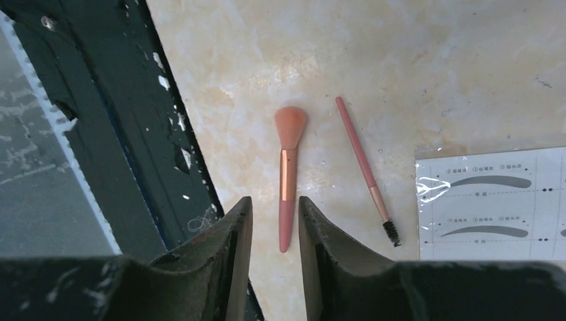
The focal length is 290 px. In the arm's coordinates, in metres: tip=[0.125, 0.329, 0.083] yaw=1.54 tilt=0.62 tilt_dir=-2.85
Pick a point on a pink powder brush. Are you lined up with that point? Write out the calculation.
Pink powder brush: at (290, 115)
Where the gripper would land if it went straight down: (297, 163)
Error right in the image ≈ -0.006 m
Error up in the image ≈ 0.036 m
Image right, in the arm's axes = (cos(yaw), sin(yaw)) = (cos(1.54), sin(1.54)) = (0.031, 1.000)
Image up, in the arm's axes = (-sin(yaw), cos(yaw)) = (-1.000, 0.031)
Move = error right × image right + error up × image up = -0.006 × (0.031, 1.000) + 0.036 × (-1.000, 0.031) = (-0.036, -0.005) m
Target = tip + move = (0.125, 0.329) + (-0.036, -0.005) = (0.089, 0.324) m
Length of the move = √((-0.036)² + (-0.005)²) = 0.036 m
Lined up (within 0.02 m)? 0.036 ≥ 0.02, so no
